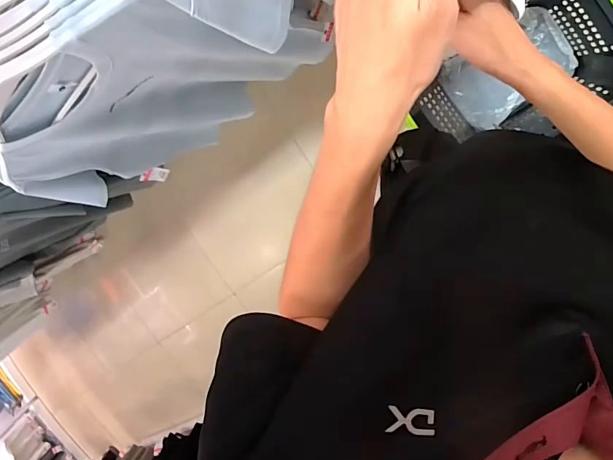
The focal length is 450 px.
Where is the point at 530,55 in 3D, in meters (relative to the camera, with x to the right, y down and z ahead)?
(0.171, -0.138, 0.301)

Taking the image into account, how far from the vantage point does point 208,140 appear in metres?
1.128

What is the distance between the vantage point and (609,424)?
0.538 ft

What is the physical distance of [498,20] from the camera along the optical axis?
1.000 feet

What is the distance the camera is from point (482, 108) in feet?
4.292

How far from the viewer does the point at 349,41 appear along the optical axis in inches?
9.51

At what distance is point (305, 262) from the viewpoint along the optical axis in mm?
342

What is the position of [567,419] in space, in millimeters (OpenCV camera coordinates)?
(105, 88, 160)

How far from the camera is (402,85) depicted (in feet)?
0.759

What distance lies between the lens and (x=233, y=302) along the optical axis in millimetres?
1940

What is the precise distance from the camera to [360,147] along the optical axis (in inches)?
10.19

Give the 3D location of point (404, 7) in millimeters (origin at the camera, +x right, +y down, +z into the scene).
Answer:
(45, -114, 207)
